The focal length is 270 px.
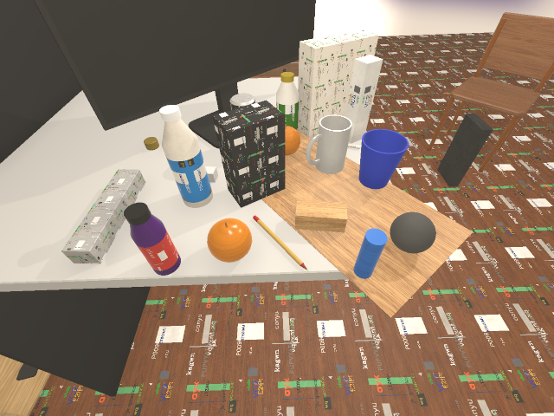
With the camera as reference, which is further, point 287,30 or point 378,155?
point 287,30

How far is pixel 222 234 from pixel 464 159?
1.834 metres

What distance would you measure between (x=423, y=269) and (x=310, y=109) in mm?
424

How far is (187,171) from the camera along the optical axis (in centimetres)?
46.7

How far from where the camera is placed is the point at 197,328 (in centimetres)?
123.9

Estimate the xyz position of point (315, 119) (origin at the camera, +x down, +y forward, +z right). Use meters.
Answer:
(-0.219, 0.664, 0.095)

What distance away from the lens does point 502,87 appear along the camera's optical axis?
1853mm

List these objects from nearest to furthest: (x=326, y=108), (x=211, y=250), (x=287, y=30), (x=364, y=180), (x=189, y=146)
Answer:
(x=211, y=250) → (x=189, y=146) → (x=364, y=180) → (x=326, y=108) → (x=287, y=30)

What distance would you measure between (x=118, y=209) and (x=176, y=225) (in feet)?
0.355

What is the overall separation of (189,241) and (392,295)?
0.344 metres

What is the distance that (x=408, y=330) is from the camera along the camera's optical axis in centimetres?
121.1

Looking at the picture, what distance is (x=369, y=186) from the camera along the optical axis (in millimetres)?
557

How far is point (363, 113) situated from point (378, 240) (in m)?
0.383

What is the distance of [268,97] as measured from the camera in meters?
0.867

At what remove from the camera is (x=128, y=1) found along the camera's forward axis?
1.502 feet

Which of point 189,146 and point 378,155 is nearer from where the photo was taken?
point 189,146

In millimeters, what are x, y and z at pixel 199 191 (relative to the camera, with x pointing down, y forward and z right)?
(-30, 509, -147)

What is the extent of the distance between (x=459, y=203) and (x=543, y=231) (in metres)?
0.446

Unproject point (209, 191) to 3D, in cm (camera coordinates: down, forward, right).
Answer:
(-3.2, 53.0, -13.4)

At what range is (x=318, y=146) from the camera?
567 mm

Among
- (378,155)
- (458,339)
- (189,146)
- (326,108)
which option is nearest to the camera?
(189,146)

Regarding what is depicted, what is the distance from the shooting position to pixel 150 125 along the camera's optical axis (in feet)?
2.503

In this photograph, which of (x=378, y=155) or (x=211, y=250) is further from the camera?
(x=378, y=155)
